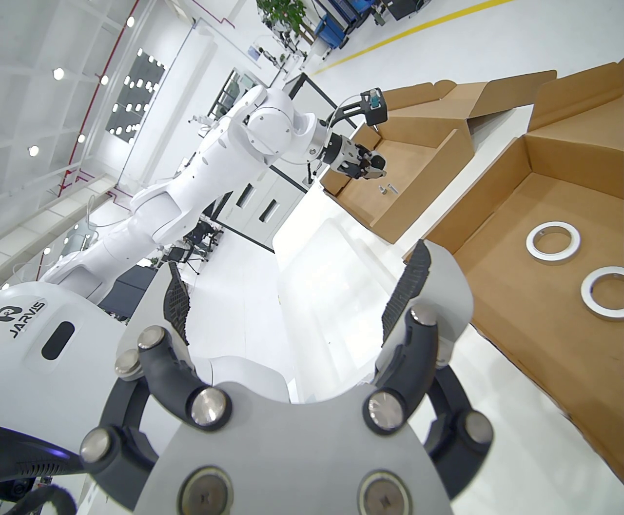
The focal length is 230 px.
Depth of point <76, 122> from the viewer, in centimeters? The camera is 424.4 centimeters from point <76, 122>.
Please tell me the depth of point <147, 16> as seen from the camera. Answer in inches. Roughly 153.5 inches from the viewpoint.
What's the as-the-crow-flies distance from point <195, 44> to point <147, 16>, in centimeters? About 88.9 centimeters.
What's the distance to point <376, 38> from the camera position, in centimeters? Estimated at 318.3 centimeters.
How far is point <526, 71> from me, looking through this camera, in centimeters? It's 111.1 centimeters away.
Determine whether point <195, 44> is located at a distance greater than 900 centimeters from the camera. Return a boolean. false
